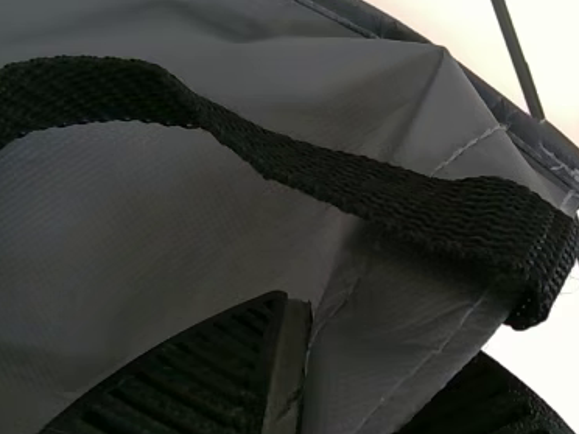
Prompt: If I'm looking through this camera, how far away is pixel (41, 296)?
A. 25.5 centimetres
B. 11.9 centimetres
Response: A. 25.5 centimetres

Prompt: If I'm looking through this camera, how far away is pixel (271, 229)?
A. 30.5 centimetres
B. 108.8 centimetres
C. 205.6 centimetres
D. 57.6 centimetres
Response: A. 30.5 centimetres

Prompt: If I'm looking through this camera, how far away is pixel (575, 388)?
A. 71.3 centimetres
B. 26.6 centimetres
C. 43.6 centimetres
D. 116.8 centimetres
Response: C. 43.6 centimetres

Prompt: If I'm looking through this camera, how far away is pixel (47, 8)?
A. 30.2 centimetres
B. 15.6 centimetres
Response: A. 30.2 centimetres

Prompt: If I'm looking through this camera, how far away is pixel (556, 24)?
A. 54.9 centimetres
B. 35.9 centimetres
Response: A. 54.9 centimetres

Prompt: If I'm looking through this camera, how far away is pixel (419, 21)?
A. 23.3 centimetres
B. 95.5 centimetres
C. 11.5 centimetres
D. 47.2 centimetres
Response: D. 47.2 centimetres

